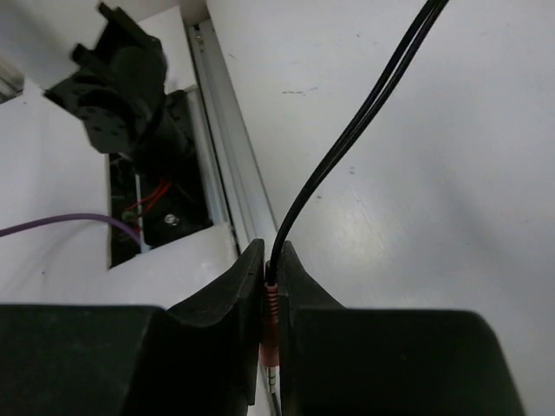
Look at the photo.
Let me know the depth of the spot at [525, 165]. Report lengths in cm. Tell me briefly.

Approximately 27.8 cm.

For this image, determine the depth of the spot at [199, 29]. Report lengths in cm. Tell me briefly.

51.4 cm from the camera.

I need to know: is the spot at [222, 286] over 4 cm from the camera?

yes

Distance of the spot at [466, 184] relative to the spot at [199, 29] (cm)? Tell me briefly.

Just about 44.2 cm.

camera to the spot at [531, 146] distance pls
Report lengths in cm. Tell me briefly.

Looks like 28.5 cm.

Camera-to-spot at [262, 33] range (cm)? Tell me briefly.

Depth: 44.5 cm.

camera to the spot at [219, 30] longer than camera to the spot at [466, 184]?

yes

